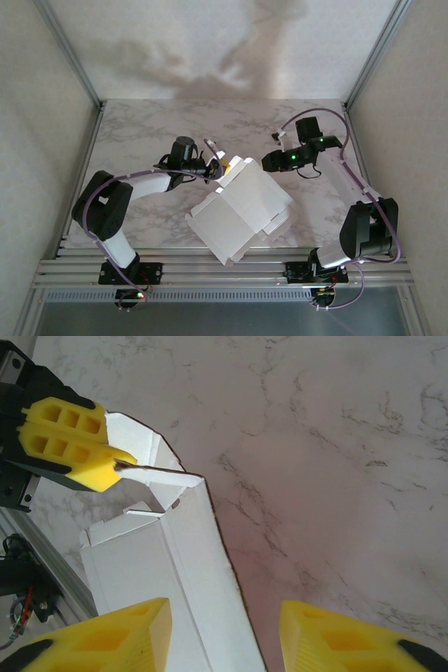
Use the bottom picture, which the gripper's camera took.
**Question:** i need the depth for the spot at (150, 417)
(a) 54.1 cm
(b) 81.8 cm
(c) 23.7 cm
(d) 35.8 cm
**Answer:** (d)

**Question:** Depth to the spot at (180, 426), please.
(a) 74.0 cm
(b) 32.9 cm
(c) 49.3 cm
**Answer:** (b)

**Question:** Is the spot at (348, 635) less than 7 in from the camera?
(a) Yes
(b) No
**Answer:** (a)

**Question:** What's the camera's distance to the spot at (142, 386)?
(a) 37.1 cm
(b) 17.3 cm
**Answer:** (a)

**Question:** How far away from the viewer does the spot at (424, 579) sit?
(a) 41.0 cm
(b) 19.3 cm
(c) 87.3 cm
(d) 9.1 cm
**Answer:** (b)

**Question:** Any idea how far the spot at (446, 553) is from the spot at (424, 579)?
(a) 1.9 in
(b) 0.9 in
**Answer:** (b)

